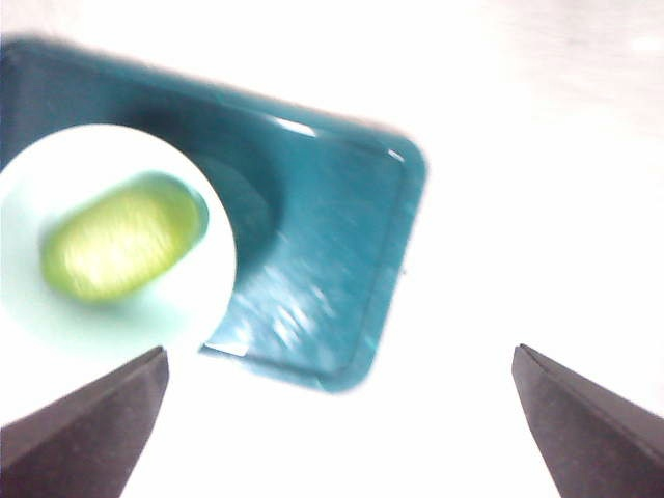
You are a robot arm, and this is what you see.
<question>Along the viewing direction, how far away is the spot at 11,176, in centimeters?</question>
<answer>Maybe 21.8cm.</answer>
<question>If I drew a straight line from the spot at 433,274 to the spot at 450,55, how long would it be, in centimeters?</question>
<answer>Around 12.9cm.</answer>
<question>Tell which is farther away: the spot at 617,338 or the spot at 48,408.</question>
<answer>That's the spot at 617,338.</answer>
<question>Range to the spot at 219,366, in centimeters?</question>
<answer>Maybe 28.9cm.</answer>
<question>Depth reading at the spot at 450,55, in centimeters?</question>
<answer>It's about 27.3cm away.</answer>
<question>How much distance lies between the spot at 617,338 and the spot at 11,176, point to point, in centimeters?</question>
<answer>About 34.6cm, straight-line.</answer>
